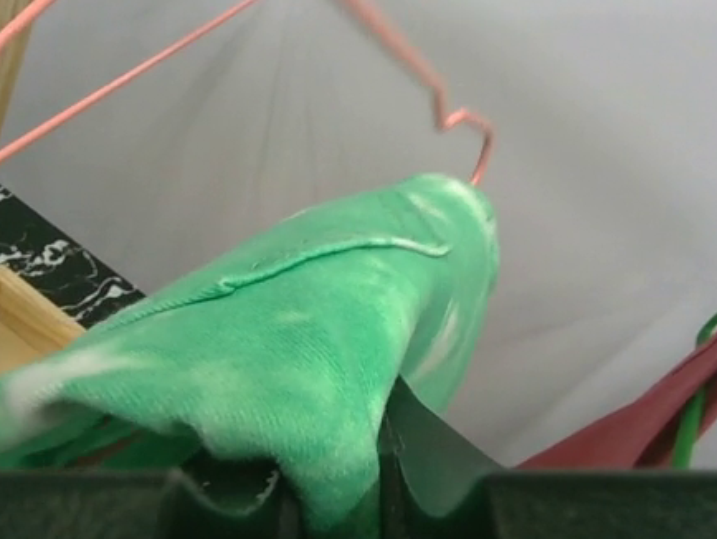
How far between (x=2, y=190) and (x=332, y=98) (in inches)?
16.22

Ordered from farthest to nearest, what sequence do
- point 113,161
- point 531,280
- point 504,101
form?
point 113,161
point 531,280
point 504,101

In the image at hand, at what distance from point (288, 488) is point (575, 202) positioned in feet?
1.660

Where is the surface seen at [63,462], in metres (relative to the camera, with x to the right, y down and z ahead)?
(-0.044, 0.028, 0.094)

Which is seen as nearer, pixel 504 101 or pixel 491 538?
pixel 491 538

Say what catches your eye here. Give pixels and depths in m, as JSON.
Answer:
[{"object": "green trousers", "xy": [284, 346], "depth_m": 0.090}]

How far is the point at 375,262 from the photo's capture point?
0.123m

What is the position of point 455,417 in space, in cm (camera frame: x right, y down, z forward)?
(10.1, 15.5, 67.6)

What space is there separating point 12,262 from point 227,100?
286 mm

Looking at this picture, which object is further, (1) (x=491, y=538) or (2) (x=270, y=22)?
(2) (x=270, y=22)

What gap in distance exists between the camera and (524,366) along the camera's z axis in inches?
24.55

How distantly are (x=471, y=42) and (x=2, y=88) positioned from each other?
1.096ft

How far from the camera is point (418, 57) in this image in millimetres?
525

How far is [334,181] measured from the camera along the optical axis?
59.5 centimetres

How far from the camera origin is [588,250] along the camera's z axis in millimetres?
555

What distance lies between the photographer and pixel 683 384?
0.402 m

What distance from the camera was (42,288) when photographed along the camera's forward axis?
65.4 centimetres

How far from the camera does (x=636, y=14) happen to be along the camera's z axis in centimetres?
47.1
